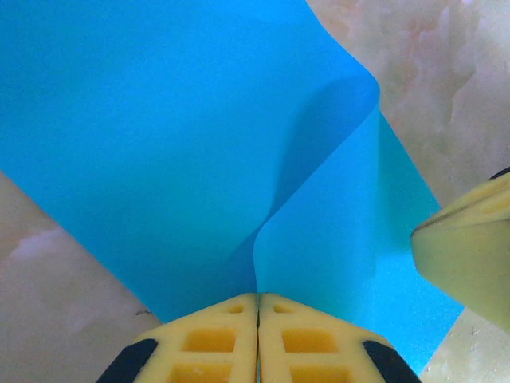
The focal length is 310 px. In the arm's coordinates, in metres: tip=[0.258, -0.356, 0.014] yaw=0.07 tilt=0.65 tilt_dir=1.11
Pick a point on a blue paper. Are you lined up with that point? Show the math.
Blue paper: pixel (205, 141)
Where the gripper would land if lowered vertically: (258, 289)
Offset right in the image ≈ -0.017 m
Offset up in the image ≈ 0.044 m
Image right, in the arm's axes = (cos(yaw), sin(yaw)) = (cos(0.07), sin(0.07)) = (0.998, 0.070)
Image up, in the arm's axes = (-sin(yaw), cos(yaw)) = (-0.070, 0.998)
Move = offset right × image right + offset up × image up = -0.017 × (0.998, 0.070) + 0.044 × (-0.070, 0.998) = (-0.020, 0.043) m
Goal = tip + move = (0.258, -0.356) + (-0.020, 0.043) = (0.238, -0.313) m
Length of the move = √((-0.020)² + 0.043²) = 0.047 m
Lined up (within 0.02 m)? 0.047 ≥ 0.02, so no
